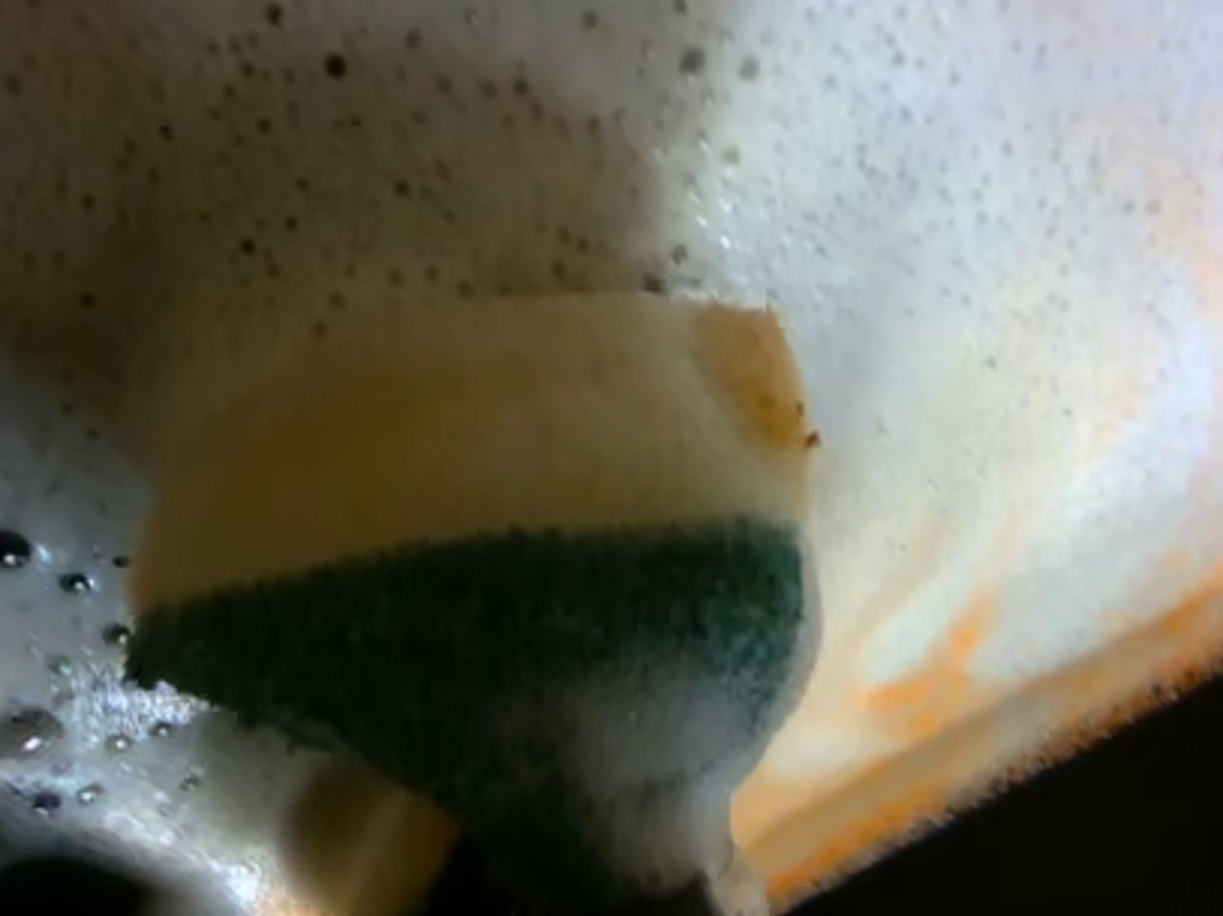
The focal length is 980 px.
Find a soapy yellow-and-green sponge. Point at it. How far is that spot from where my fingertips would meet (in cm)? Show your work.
Where the fingertips would meet: at (563, 838), depth: about 9.5 cm
Soapy yellow-and-green sponge: at (485, 548), depth: about 7.0 cm
Ahead = object depth - fingertip depth = 7.0 - 9.5 = -2.5 cm
Right of the fingertips: about -0.6 cm
Down from the fingertips: about -3.0 cm
Total distance = sqrt(ahead^2 + right^2 + down^2) = sqrt((-2.5)^2 + (-0.6)^2 + (-3.0)^2) = 4.0 cm
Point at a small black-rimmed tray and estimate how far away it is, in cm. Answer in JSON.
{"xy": [1113, 247], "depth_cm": 10.3}
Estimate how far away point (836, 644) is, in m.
0.13
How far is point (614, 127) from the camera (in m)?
0.08
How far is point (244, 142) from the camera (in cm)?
7.3
